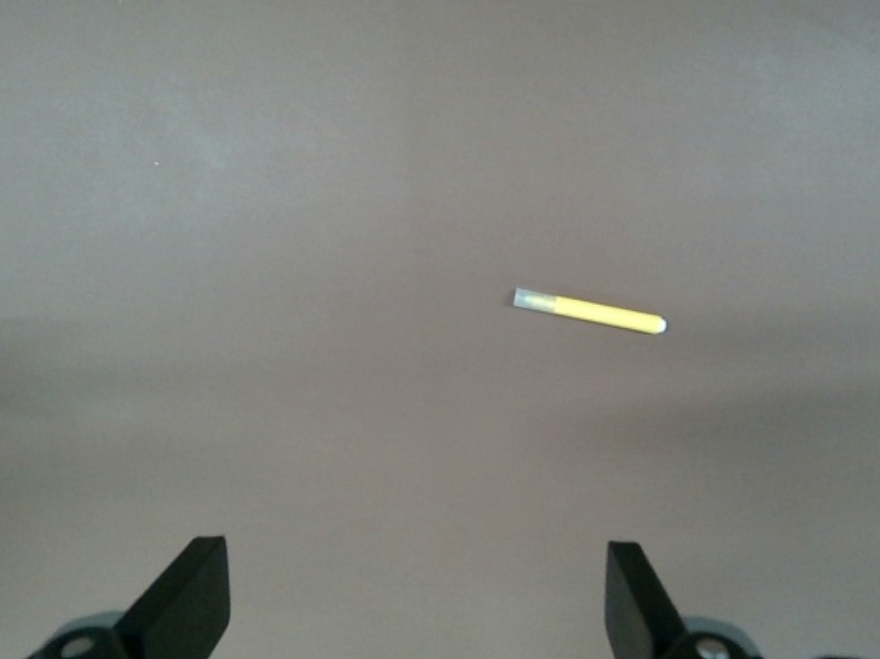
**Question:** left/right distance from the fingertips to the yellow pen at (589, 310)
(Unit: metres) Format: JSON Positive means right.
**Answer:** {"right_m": 0.119}

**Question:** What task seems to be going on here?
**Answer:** The gripper seems to be getting ready to pick up the yellow marker from the surface.

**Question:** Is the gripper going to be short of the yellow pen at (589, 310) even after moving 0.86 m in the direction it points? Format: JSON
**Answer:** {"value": false}

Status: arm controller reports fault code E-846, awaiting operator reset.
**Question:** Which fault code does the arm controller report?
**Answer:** E-846

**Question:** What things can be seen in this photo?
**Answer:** A yellow pen-like marker, a plain greyish surface and two black gripper fingers

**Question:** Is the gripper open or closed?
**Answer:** Open

